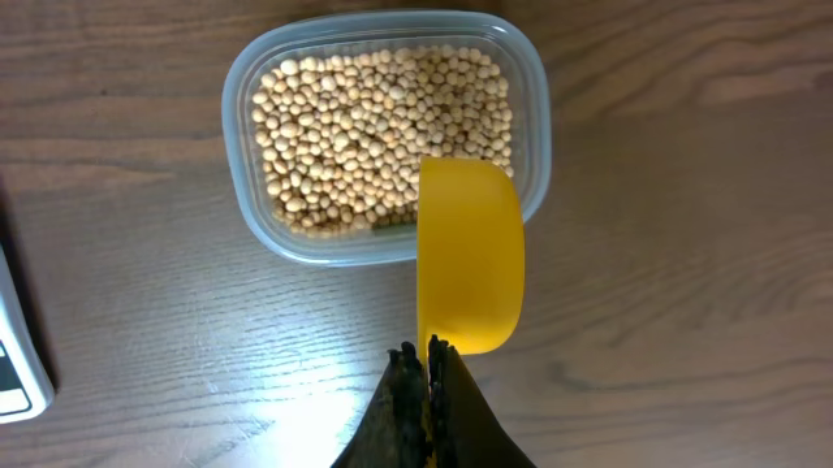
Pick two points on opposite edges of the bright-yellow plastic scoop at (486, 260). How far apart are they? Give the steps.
Actual size ~ 2.8 cm
Edge pixels: (418, 260), (523, 260)
Size in the image = 523 - 418 = 105 px
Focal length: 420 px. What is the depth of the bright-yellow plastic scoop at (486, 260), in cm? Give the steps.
Depth = focal length * actual size / size in the image = 420 * 2.8 / 105 = 11.2 cm
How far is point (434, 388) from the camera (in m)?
0.08
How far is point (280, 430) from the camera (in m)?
0.30
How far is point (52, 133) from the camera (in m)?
0.25
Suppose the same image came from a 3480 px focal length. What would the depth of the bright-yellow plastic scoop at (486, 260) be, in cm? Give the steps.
Depth = focal length * actual size / size in the image = 3480 * 2.8 / 105 = 92.8 cm
